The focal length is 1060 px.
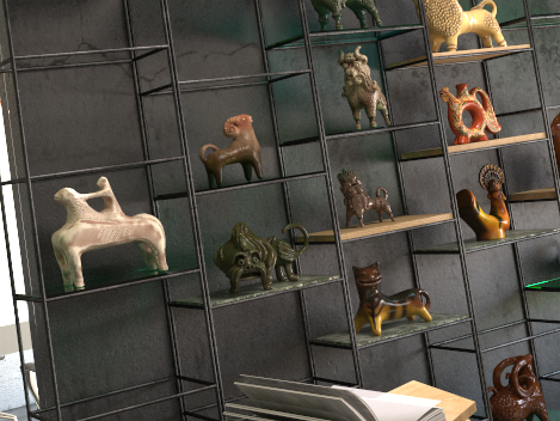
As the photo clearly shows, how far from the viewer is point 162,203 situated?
11.2ft

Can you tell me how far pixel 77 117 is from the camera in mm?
3253

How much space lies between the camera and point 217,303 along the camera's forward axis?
126 inches

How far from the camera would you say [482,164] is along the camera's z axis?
4.12 meters

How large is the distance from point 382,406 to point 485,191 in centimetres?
136

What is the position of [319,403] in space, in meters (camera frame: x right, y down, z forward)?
(0.10, 0.48, 2.77)

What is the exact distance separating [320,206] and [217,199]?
0.41 metres

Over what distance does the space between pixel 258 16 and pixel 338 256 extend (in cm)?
87

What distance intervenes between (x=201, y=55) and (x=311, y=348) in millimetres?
1054

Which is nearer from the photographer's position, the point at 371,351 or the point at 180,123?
the point at 180,123

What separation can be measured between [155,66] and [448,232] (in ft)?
4.31

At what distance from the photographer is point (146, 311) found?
11.0 ft

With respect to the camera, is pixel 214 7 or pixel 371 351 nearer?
pixel 214 7

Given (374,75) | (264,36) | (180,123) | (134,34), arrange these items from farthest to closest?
1. (374,75)
2. (264,36)
3. (134,34)
4. (180,123)

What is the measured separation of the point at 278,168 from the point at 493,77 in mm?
1072

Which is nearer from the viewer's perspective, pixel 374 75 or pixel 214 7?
pixel 214 7

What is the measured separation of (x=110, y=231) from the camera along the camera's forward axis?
10.1 ft

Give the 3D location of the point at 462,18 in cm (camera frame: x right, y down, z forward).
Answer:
(66, -69, 380)

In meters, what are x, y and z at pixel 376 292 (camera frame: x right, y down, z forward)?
(0.32, 0.27, 3.59)

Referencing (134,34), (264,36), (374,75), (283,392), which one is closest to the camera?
(283,392)

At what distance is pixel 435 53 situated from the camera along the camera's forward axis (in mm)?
3684

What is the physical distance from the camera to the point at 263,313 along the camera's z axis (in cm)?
358

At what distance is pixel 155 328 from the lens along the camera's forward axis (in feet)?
11.1
